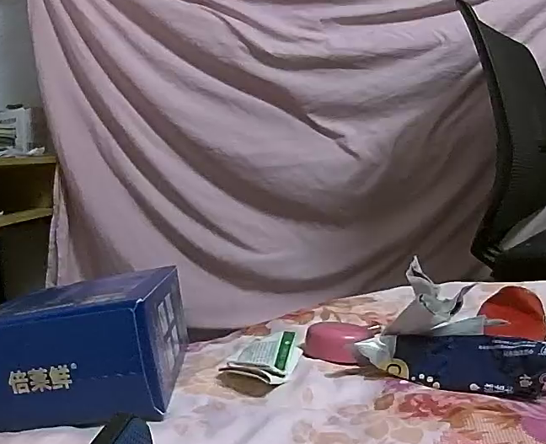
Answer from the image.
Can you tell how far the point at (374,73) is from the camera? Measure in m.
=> 1.218m
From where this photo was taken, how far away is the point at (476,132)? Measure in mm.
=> 1196mm
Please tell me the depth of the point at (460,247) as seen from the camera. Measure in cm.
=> 122.5cm
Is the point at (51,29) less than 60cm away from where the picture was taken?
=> no
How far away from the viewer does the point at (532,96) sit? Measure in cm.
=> 101.0cm
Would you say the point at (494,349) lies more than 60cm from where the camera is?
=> no
